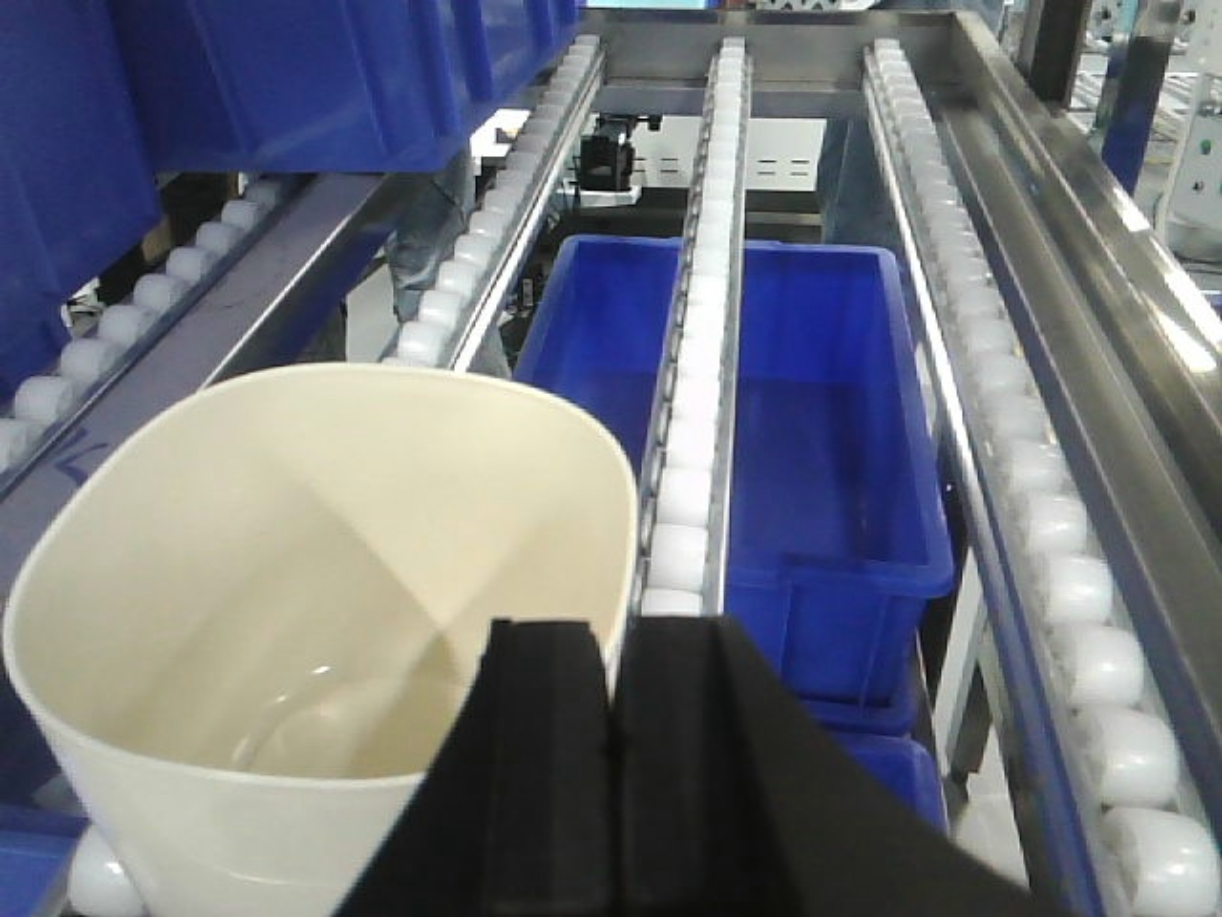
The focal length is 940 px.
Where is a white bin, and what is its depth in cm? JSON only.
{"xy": [285, 574], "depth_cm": 28.9}
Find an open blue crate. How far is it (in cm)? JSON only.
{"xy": [821, 440], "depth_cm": 90.8}
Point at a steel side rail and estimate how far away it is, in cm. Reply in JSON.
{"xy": [1089, 325], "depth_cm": 49.5}
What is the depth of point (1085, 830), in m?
0.289
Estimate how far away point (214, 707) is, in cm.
28.0
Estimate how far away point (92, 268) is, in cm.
53.2
